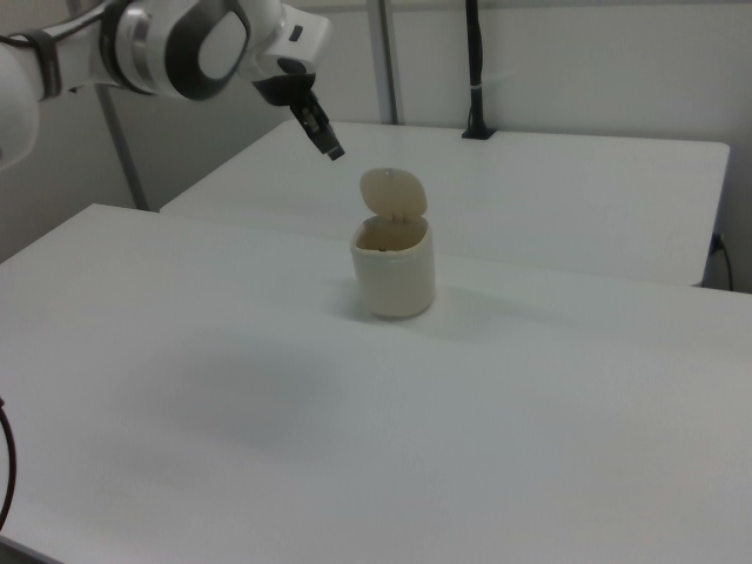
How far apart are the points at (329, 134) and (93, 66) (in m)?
0.284
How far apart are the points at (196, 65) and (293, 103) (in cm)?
18.8
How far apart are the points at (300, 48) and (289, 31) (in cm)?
3.9
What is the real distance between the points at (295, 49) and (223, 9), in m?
0.101
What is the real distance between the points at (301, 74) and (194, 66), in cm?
17.8
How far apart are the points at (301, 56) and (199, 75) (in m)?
0.126
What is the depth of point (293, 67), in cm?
79.9
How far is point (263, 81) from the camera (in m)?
0.844
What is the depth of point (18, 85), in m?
0.560
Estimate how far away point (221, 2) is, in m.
0.707
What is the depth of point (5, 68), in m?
0.554
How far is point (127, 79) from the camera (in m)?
0.745
